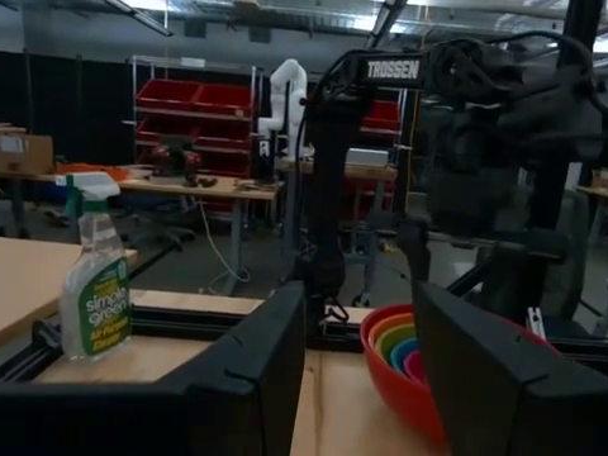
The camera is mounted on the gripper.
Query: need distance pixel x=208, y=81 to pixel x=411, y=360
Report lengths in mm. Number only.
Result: 3564
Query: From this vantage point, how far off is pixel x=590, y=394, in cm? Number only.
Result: 4.5
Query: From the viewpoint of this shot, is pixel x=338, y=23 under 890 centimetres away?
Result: Yes.
